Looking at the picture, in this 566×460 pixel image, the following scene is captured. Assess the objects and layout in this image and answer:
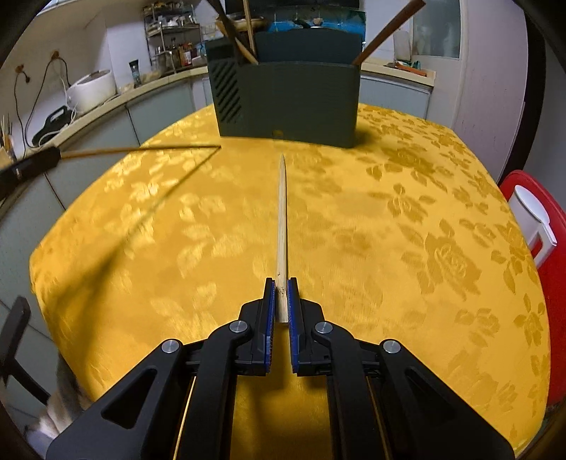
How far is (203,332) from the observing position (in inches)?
4.57

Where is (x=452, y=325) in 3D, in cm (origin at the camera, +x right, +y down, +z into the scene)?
(11.7, 6.4, 10.4)

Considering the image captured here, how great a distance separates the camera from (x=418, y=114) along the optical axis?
73.1 cm

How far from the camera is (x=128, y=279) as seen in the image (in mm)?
142

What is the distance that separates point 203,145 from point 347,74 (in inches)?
8.90

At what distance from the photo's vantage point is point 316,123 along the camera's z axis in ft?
0.841

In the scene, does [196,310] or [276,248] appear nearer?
[196,310]

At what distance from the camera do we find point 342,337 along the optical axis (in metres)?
0.067

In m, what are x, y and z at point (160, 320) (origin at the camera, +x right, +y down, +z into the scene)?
(-0.080, 0.059, 0.121)

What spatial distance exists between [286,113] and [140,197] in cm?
21.3

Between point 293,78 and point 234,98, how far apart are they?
3.65 inches

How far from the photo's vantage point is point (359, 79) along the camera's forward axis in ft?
0.649

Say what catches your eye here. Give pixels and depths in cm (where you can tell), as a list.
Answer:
- white jug (531,216)
- pale chopstick (282,219): 17.8 cm
- dark green utensil holder (287,103): 24.7 cm

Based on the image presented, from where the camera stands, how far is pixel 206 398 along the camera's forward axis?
0.134ft

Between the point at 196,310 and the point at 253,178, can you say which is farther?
the point at 253,178

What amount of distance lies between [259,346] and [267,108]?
28.3cm

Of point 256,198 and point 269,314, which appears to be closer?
point 269,314

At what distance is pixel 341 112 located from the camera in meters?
0.233
